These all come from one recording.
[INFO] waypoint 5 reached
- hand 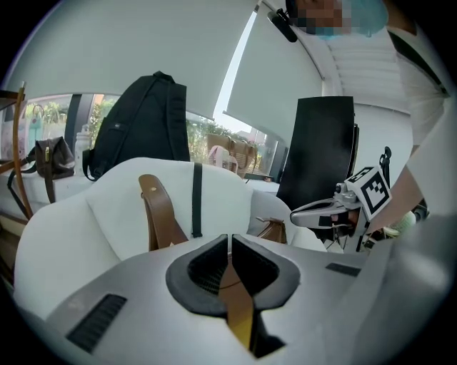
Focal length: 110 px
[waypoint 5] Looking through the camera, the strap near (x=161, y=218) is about 122 millimetres away.
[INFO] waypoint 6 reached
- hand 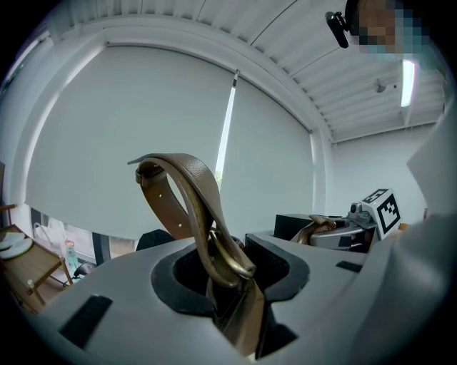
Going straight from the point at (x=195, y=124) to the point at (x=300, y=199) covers 1540 millimetres.
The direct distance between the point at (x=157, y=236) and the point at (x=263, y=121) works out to 1393 millimetres.
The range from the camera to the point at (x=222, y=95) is 867 millimetres.
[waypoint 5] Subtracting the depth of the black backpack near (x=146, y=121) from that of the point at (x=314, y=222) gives -139 millimetres.
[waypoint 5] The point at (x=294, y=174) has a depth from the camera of 575 millimetres.
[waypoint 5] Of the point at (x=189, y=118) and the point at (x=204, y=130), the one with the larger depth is the point at (x=204, y=130).
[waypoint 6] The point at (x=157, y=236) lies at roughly 517 millimetres from the camera.
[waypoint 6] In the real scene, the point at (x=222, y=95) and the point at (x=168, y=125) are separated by 601 millimetres, point to point.
